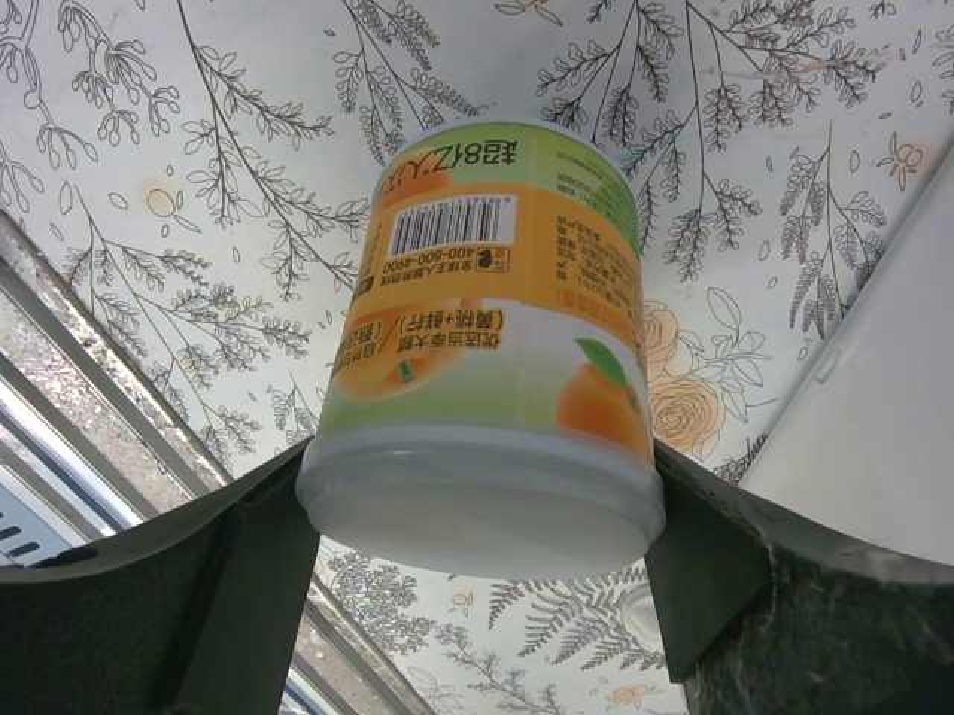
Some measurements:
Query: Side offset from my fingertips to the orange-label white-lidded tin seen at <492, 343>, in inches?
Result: 0.1 to the right
